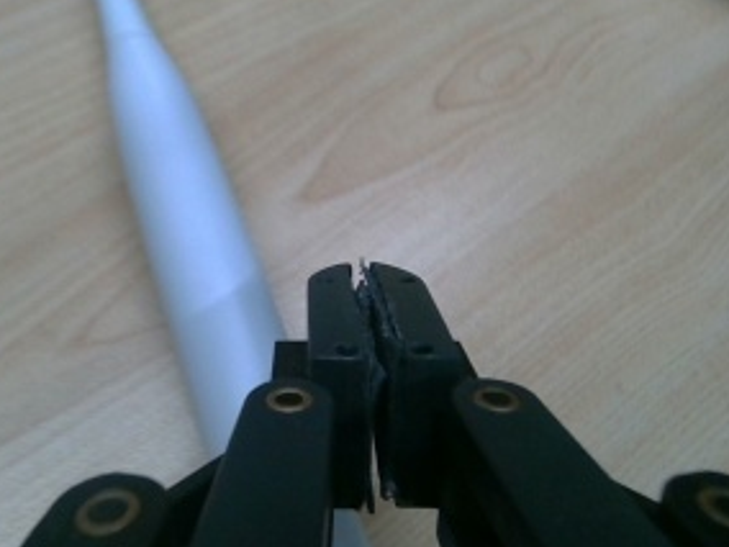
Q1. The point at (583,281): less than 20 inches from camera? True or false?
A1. true

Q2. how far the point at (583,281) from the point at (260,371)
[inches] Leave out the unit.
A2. 4.0

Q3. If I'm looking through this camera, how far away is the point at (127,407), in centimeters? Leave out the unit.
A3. 12.5

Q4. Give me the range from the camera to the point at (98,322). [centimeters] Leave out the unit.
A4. 13.2

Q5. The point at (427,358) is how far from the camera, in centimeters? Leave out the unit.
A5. 7.6

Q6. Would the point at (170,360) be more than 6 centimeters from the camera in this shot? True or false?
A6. true

